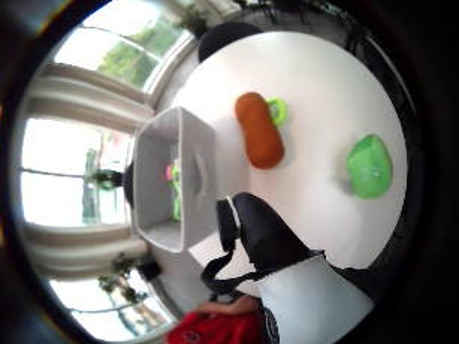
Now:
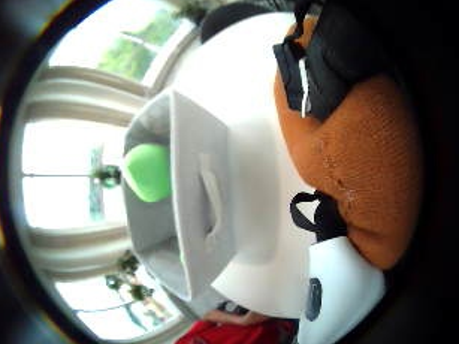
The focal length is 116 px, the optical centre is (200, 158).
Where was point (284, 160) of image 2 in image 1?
hidden
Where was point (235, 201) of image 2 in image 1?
[219, 181]
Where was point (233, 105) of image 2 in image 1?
[219, 115]
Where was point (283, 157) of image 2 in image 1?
hidden
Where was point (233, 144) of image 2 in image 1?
[218, 141]
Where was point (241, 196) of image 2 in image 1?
[223, 177]
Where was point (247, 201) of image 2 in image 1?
[227, 180]
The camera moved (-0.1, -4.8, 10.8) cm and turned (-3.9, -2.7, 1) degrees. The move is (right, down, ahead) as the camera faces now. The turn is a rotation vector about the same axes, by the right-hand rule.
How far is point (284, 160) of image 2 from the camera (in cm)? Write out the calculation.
In image 1: hidden, so can't triangulate
Depth by eye ≈ 18.1 cm
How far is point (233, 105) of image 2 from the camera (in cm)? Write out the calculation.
In image 1: (219, 115)
Lens distortion: small
With the camera's turn undone = (219, 115) rotated by (3.9, 2.7, -1) degrees = (224, 105)
Disparity in x = 224 − 233 = -9 px, too small to triangulate
Depth by eye ≈ 25.5 cm
